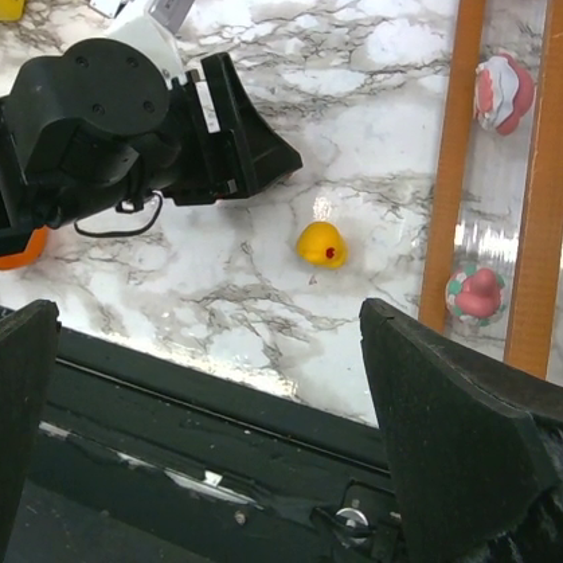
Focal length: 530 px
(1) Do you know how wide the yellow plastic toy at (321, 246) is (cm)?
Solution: ~4.1 centimeters
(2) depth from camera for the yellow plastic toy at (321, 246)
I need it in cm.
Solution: ~42.0 centimeters
